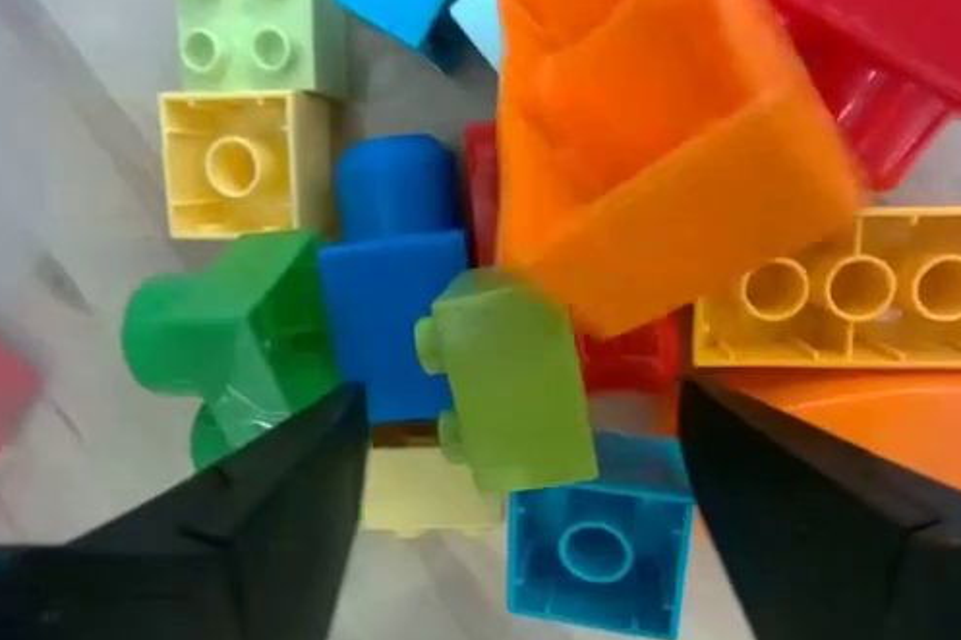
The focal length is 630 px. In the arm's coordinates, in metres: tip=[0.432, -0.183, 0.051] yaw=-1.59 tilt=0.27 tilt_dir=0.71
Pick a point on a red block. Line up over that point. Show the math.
Red block: pixel (931, 41)
Where the gripper would land: (538, 418)
Gap right in the image ≈ 0.064 m
Gap up in the image ≈ 0.064 m
Image right, in the arm's axes = (cos(yaw), sin(yaw)) = (cos(-1.59), sin(-1.59)) = (-0.019, -1.000)
Image up, in the arm's axes = (-sin(yaw), cos(yaw)) = (1.000, -0.019)
Move = gap right × image right + gap up × image up = 0.064 × (-0.019, -1.000) + 0.064 × (1.000, -0.019) = (0.063, -0.065) m
Goal = tip + move = (0.432, -0.183) + (0.063, -0.065) = (0.495, -0.248) m
Length of the move = √(0.063² + (-0.065)²) = 0.091 m
Lined up already (within 0.02 m)? 0.091 ≥ 0.02, so no
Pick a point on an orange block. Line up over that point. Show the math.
Orange block: pixel (677, 169)
Where the gripper would land: (538, 418)
Gap right in the image ≈ 0.016 m
Gap up in the image ≈ 0.039 m
Image right, in the arm's axes = (cos(yaw), sin(yaw)) = (cos(-1.59), sin(-1.59)) = (-0.019, -1.000)
Image up, in the arm's axes = (-sin(yaw), cos(yaw)) = (1.000, -0.019)
Move = gap right × image right + gap up × image up = 0.016 × (-0.019, -1.000) + 0.039 × (1.000, -0.019) = (0.039, -0.017) m
Goal = tip + move = (0.432, -0.183) + (0.039, -0.017) = (0.471, -0.200) m
Length of the move = √(0.039² + (-0.017)²) = 0.043 m
Lined up already (within 0.02 m)? 0.043 ≥ 0.02, so no
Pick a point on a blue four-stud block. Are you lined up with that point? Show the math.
Blue four-stud block: pixel (600, 532)
Where the gripper would land: (538, 418)
Gap right in the image ≈ 0.011 m
Gap up in the image ≈ -0.025 m
Image right, in the arm's axes = (cos(yaw), sin(yaw)) = (cos(-1.59), sin(-1.59)) = (-0.019, -1.000)
Image up, in the arm's axes = (-sin(yaw), cos(yaw)) = (1.000, -0.019)
Move = gap right × image right + gap up × image up = 0.011 × (-0.019, -1.000) + (-0.025) × (1.000, -0.019) = (-0.025, -0.011) m
Goal = tip + move = (0.432, -0.183) + (-0.025, -0.011) = (0.407, -0.194) m
Length of the move = √((-0.025)² + (-0.011)²) = 0.027 m
Lined up (within 0.02 m)? 0.027 ≥ 0.02, so no
